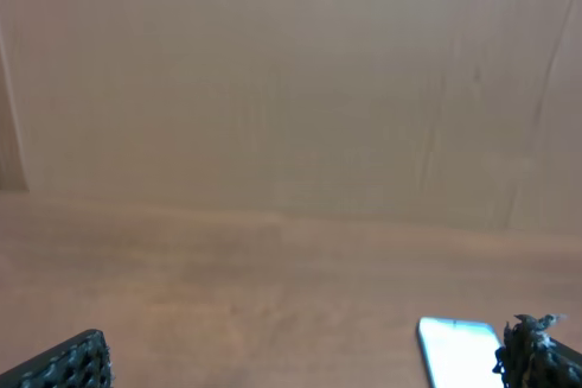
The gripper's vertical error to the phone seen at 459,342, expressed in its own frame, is 20.1 centimeters down.
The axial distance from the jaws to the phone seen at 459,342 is 20.7 centimeters.
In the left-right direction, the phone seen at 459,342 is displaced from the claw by 15.7 centimeters right.
